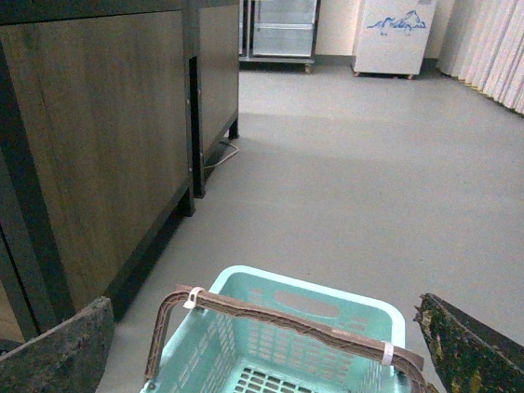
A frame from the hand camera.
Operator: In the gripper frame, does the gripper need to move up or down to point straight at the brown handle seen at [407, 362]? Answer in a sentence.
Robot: For pointing at the brown handle seen at [407, 362], the required vertical shift in the gripper's own frame is down.
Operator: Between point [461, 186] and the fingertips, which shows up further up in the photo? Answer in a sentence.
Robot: Point [461, 186] is further up in the photo.
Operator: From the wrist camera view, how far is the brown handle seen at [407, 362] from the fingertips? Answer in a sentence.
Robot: Right now, the brown handle seen at [407, 362] is 30.3 cm from the gripper tips.
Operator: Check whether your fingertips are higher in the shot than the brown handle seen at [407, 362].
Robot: Yes.
